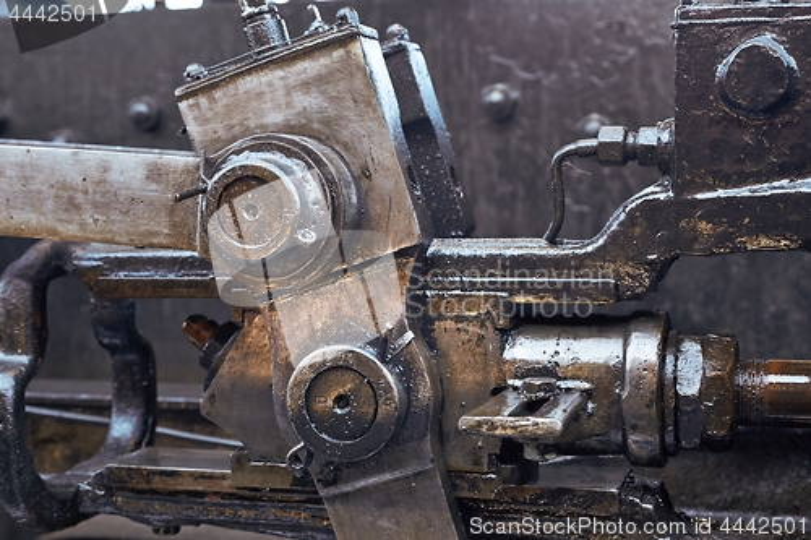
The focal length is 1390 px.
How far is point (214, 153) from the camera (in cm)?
135.6
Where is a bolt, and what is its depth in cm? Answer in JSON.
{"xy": [756, 77], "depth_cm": 122.6}
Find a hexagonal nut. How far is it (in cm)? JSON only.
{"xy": [719, 391], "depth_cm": 128.5}
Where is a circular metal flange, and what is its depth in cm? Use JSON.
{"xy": [278, 210], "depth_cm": 127.8}
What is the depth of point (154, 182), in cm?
136.7
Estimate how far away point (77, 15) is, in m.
1.92
